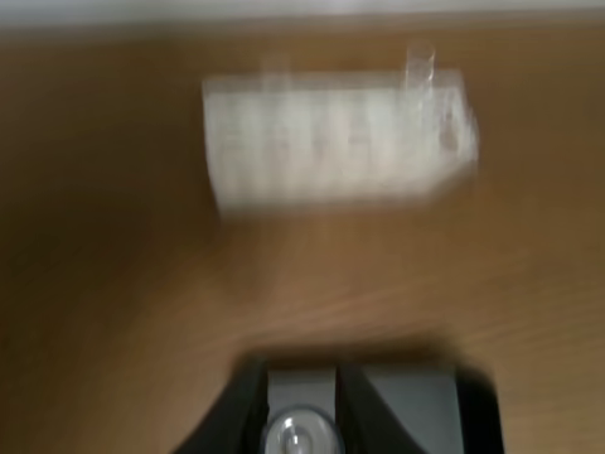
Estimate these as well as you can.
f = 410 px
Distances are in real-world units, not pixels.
The spot at (585, 293) and the spot at (546, 346) sit about 6.2cm from each other.
The spot at (47, 30) and the spot at (430, 129) sit about 34.5cm from each other.
The spot at (422, 409) and the spot at (391, 349) sit about 5.0cm from each other.
